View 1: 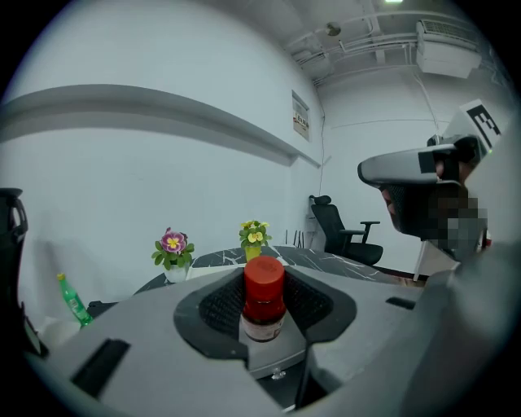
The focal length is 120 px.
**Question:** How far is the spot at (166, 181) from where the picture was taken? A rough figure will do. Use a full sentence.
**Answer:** The camera sees the spot at (166, 181) at a depth of 58 centimetres.

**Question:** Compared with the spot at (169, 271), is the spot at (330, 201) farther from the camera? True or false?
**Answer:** True.

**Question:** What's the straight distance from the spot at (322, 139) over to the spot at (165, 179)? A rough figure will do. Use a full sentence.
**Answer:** The spot at (322, 139) and the spot at (165, 179) are 215 centimetres apart.

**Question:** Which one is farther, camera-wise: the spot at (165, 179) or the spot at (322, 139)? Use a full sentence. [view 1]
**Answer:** When the spot at (165, 179) and the spot at (322, 139) are compared by camera distance, the farther is the spot at (322, 139).

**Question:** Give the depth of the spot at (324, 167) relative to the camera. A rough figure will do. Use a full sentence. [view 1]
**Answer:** The estimated depth of the spot at (324, 167) from the camera is 177 centimetres.

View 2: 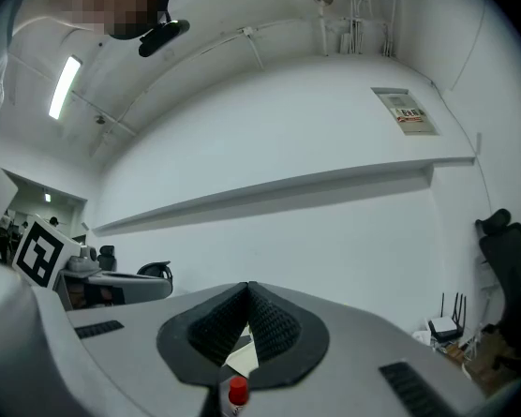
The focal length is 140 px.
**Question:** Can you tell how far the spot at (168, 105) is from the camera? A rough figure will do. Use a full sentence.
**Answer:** In this image, the depth of the spot at (168, 105) is roughly 157 centimetres.

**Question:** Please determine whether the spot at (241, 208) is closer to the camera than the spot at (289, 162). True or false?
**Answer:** False.

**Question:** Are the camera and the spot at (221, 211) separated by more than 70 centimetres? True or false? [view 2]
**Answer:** True.

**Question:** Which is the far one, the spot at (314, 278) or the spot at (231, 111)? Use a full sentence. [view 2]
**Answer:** Of the two, the spot at (314, 278) and the spot at (231, 111), the farther is the spot at (231, 111).

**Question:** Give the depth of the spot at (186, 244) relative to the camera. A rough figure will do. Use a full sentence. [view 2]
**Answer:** Along the camera's viewing axis, the spot at (186, 244) is 110 centimetres out.

